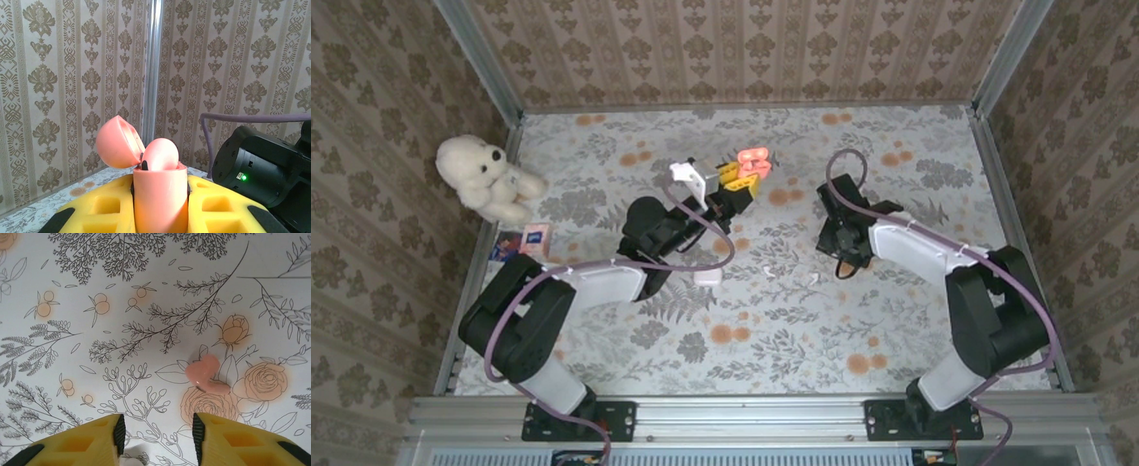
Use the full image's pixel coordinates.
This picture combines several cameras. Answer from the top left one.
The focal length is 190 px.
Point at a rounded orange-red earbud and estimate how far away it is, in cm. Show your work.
Position in the image: (161, 154)
Opposite edges: (144, 154), (178, 154)
Apparent size = 178 - 144 = 34 px
True size ~ 1.6 cm
Distance from the camera = focal length * true size / apparent size = 190 * 1.6 / 34 = 8.9 cm
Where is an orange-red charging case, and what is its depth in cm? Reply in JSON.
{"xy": [160, 194], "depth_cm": 6.8}
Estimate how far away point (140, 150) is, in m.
0.10
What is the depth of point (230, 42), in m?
0.62
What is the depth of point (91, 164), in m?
0.64
